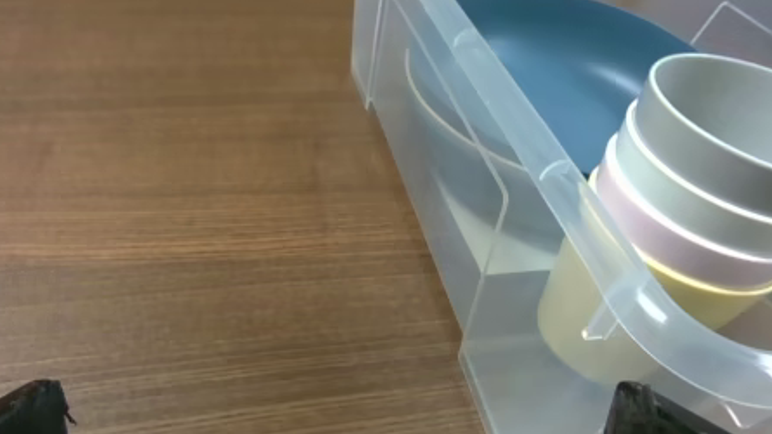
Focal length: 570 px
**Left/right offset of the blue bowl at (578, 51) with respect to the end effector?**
The horizontal offset in the image from the tool tip to the blue bowl at (578, 51) is 17.3 cm right.

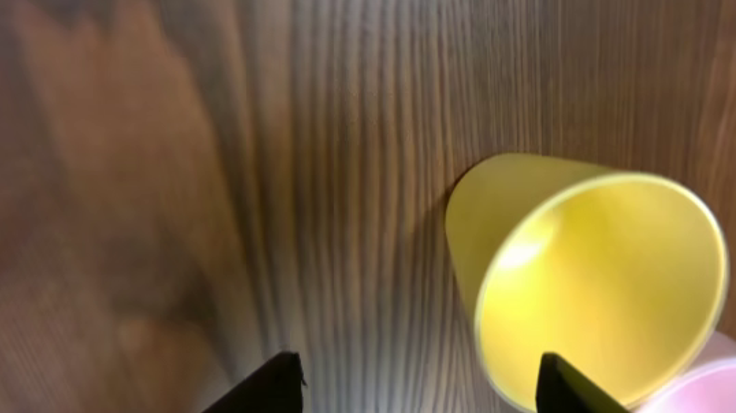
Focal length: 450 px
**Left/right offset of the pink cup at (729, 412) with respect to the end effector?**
The horizontal offset in the image from the tool tip to the pink cup at (729, 412) is 12.2 cm right.

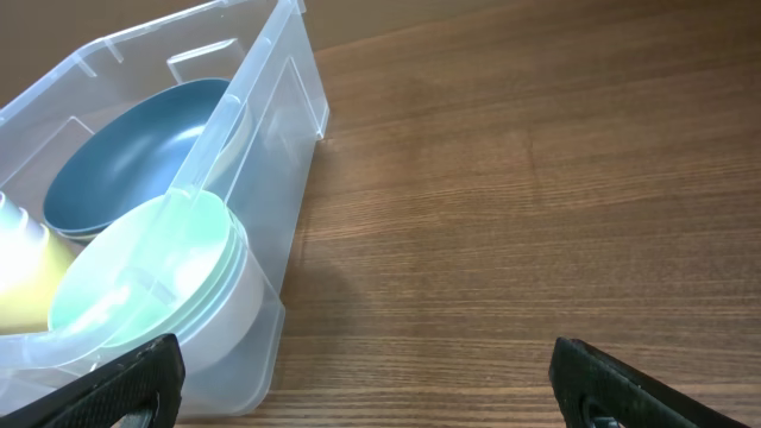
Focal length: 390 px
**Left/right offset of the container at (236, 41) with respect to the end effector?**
The horizontal offset in the image from the tool tip to the container at (236, 41) is 15.7 cm left.

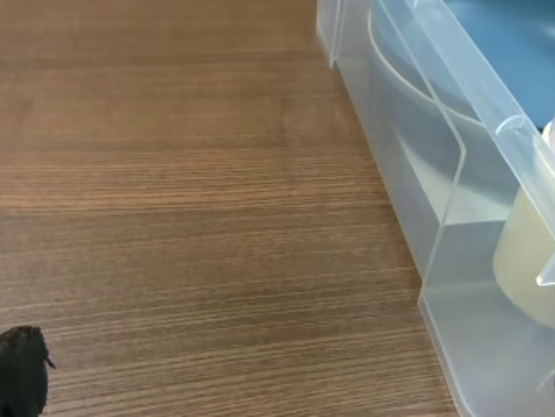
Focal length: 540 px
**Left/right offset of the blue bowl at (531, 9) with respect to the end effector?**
The horizontal offset in the image from the tool tip to the blue bowl at (531, 9) is 17.3 cm right.

